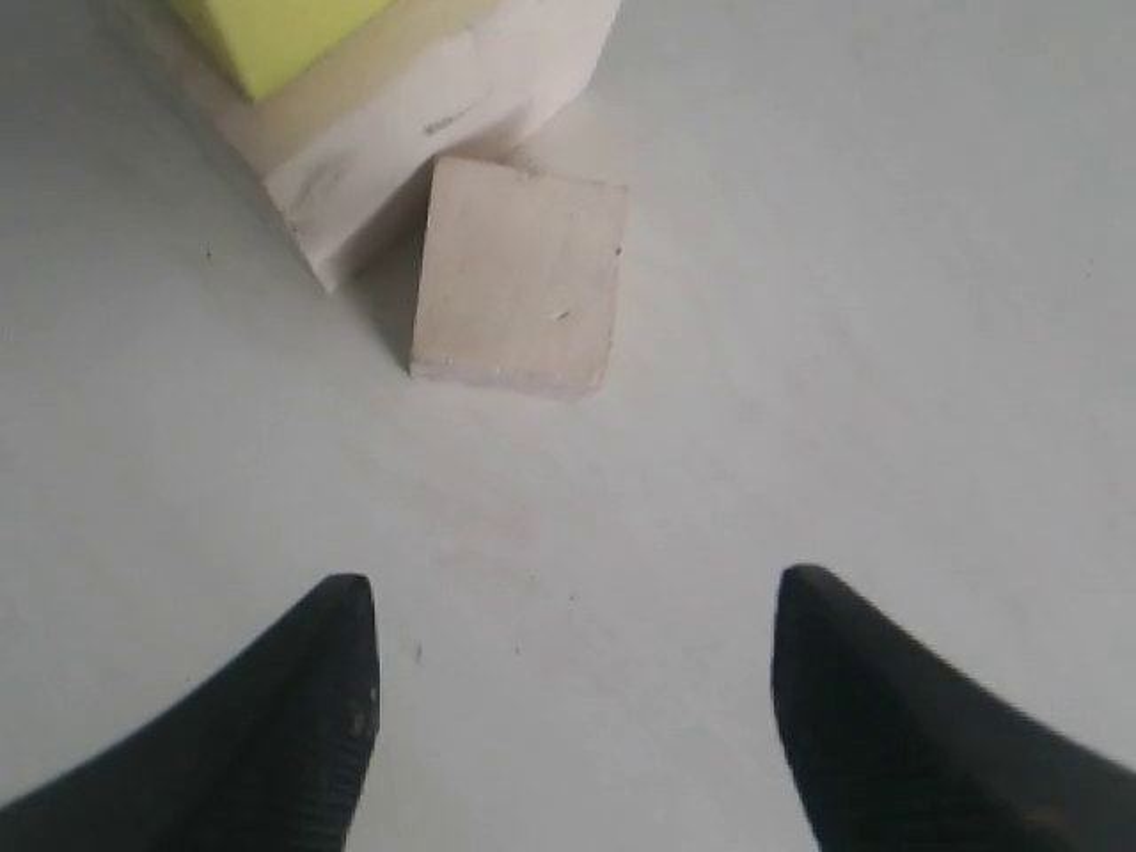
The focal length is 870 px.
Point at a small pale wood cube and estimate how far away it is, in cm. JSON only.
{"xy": [522, 244], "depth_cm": 16.9}
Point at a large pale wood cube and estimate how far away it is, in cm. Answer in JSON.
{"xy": [435, 78], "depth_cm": 13.9}
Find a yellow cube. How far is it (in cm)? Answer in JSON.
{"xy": [261, 43], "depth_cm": 11.1}
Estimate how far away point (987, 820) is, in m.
0.065
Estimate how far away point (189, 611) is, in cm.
19.2
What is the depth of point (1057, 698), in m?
0.220
